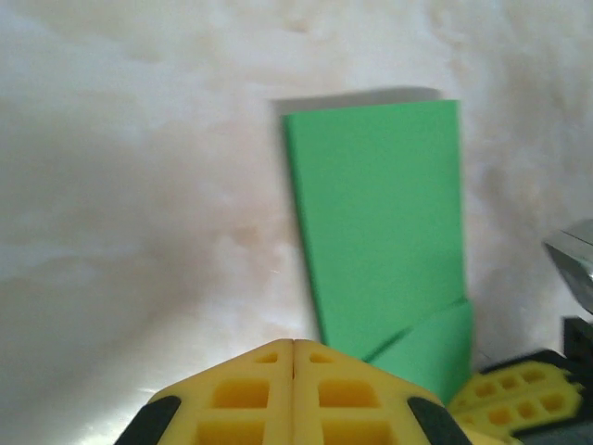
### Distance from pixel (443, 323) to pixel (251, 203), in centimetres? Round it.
12 centimeters.

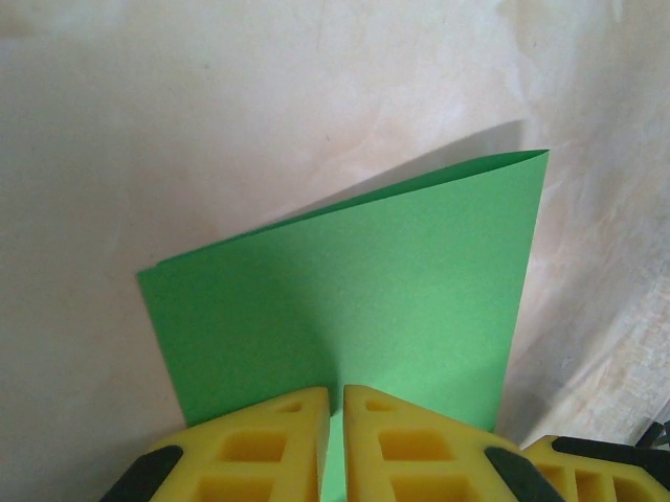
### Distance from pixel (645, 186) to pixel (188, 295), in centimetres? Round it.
21 centimeters.

